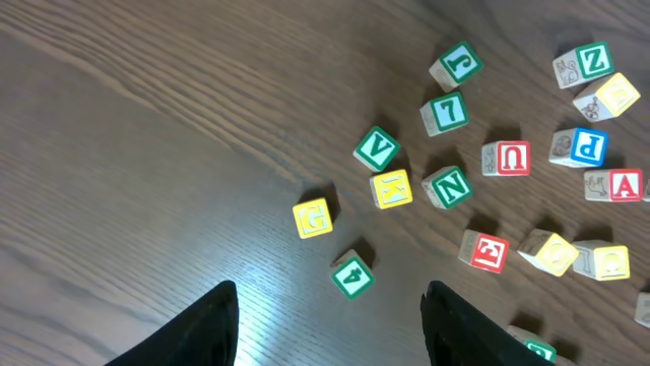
Tool tip moves 30 cm along its heading. Still short of the yellow block at (616,93) afterwards? Yes or no? Answer: no
The yellow cube at (312,218): nearer than 50 cm to the end effector's fingertips? Yes or no? Answer: yes
Please say whether the yellow block at (616,93) lies to the right of the robot's hand. Yes or no? Answer: yes
